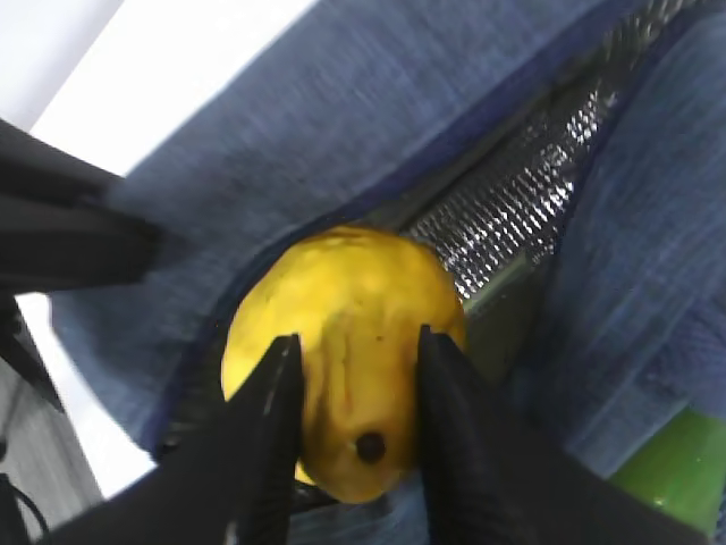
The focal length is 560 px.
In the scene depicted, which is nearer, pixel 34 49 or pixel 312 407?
pixel 312 407

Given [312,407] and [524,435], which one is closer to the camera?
[524,435]

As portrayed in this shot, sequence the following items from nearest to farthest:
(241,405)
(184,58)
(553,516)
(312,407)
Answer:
(553,516), (241,405), (312,407), (184,58)

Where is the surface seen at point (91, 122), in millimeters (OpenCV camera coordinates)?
(-247, -117, 505)

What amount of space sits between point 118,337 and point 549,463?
0.145 m

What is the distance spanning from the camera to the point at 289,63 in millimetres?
146

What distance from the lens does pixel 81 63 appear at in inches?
20.79

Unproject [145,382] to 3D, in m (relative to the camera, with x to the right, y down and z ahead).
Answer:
(-0.070, 0.041, 0.178)

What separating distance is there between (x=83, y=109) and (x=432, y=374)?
0.518 meters

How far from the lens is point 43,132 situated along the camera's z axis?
53.8cm

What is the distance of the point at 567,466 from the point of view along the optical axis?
2.83 inches

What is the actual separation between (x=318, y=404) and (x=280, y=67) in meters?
0.087

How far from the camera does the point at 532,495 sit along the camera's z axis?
6.5cm

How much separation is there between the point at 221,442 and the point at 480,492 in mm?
35

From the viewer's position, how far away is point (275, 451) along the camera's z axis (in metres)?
0.081

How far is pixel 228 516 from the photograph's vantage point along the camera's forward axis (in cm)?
6.0

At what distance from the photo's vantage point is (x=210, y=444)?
7.7 centimetres
